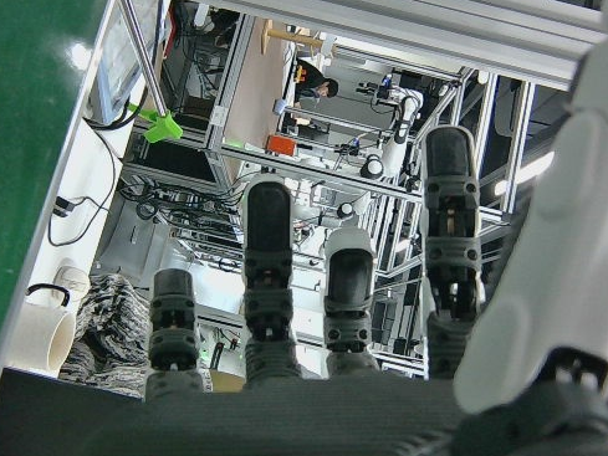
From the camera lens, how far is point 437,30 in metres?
0.459

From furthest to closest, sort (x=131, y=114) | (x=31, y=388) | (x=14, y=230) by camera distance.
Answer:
(x=131, y=114), (x=31, y=388), (x=14, y=230)

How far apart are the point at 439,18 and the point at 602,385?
417 mm

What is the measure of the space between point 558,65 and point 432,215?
1.096ft

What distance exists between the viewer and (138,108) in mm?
1038

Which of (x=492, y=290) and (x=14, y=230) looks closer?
(x=492, y=290)

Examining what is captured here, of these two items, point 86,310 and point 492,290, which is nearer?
point 492,290

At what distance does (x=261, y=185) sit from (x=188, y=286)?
5.0cm

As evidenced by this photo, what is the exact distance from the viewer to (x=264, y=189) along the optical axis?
209mm

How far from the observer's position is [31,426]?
21.58 inches

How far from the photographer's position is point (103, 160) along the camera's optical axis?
3.473 ft

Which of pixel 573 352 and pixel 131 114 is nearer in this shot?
pixel 573 352

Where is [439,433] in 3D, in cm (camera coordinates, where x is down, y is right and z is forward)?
(4.1, 2.7, 11.5)

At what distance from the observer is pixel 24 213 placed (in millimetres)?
200

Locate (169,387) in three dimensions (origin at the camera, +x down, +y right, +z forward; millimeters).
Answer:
(56, -48, 204)

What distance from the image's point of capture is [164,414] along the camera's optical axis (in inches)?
4.86

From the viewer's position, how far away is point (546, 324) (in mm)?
93

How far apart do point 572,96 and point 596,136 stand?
1.1 centimetres

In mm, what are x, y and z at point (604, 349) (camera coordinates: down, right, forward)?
(19, 47, 91)

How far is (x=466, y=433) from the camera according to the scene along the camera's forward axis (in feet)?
0.346

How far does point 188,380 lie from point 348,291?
7.0cm

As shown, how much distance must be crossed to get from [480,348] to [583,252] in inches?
1.05

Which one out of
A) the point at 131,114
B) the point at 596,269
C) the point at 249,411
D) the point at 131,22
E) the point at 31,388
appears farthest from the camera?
the point at 131,114
